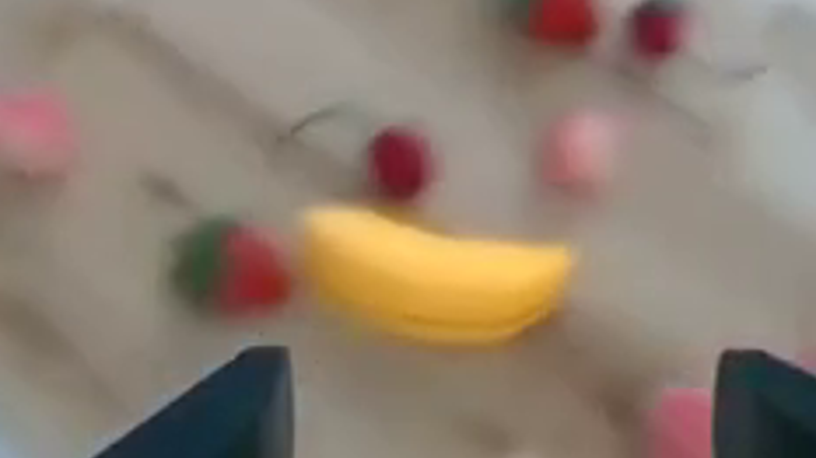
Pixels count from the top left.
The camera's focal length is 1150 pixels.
[INFO] estimated 3D distance, the red cherry near (x=404, y=166) to the strawberry near (x=232, y=274): 73 mm
[INFO] depth reading for the strawberry near (x=232, y=274): 373 mm
[INFO] the strawberry near (x=232, y=274) real width: 37 mm
